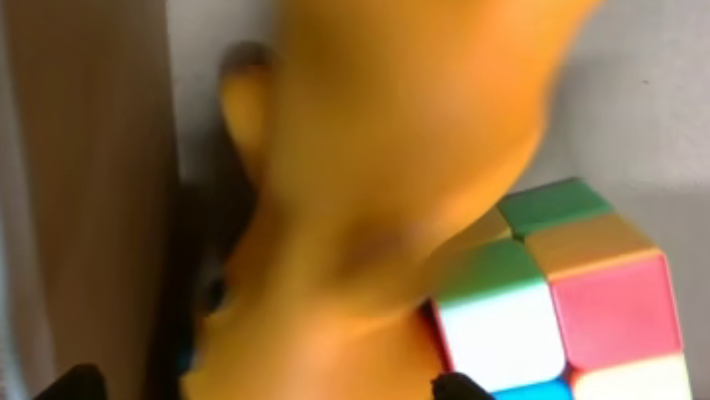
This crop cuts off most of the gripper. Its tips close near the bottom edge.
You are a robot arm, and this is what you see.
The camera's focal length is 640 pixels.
Query: How much does the wrist need to advance for the fingertips to be even with the yellow toy near (387, 119)? [cm] Format: JSON
Result: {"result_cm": 4.0}
Query: Relative to the hand, does the yellow toy near (387, 119) fall on the left or right? Format: JSON
Result: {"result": "right"}
Query: Compared with the jaws, is the colour cube near (555, 304) on the left or the right? Format: JSON
Result: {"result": "right"}
Query: How much should the hand move up or down, in its own frame, to line up with the yellow toy near (387, 119)? [cm] Format: JSON Use signs: + is up.
Result: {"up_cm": 2.9}
Query: Would moving the gripper 6 centimetres in its pointing direction leave it still before the colour cube near (555, 304)? Format: JSON
Result: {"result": false}
